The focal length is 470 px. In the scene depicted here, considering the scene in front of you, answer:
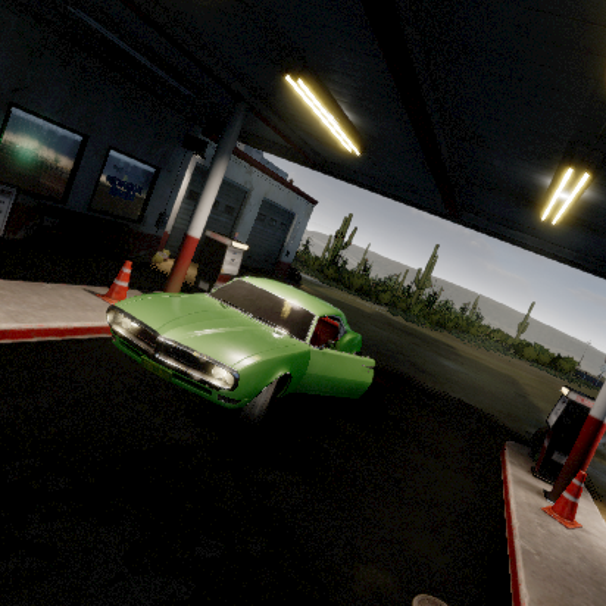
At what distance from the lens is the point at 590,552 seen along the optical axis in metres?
5.27

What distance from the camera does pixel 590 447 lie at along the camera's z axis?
6.28m

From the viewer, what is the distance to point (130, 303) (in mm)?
5630

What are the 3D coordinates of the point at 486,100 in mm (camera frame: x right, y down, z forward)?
(1855, -2038, 4601)

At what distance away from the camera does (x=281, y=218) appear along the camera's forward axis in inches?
862

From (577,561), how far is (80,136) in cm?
1146

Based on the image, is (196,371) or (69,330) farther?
(69,330)

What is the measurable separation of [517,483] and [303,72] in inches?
253

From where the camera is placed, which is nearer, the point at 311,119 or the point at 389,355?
the point at 311,119

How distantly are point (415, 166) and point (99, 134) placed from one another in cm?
701

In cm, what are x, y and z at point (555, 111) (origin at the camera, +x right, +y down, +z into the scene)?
(234, -178, 416)

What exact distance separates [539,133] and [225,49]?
4392mm

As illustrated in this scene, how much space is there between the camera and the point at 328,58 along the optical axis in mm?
5364

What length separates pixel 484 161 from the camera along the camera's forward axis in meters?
6.44

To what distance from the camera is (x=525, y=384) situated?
73.9 ft

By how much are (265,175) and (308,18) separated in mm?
14569

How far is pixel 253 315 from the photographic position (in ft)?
22.2

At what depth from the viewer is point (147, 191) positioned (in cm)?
1283

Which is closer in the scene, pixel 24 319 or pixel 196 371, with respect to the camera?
pixel 196 371

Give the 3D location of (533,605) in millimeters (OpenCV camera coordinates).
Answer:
(1980, 2596, 3826)

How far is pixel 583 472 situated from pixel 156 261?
11644 millimetres

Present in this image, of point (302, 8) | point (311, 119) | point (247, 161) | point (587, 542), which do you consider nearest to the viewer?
point (302, 8)

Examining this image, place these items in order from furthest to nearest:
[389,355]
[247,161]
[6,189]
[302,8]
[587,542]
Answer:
1. [247,161]
2. [389,355]
3. [6,189]
4. [587,542]
5. [302,8]
